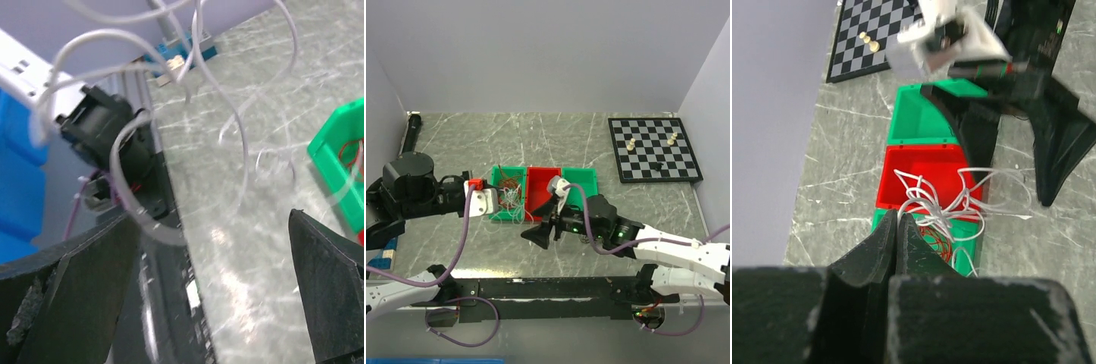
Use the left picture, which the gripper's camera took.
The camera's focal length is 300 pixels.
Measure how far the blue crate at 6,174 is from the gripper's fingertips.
444 millimetres
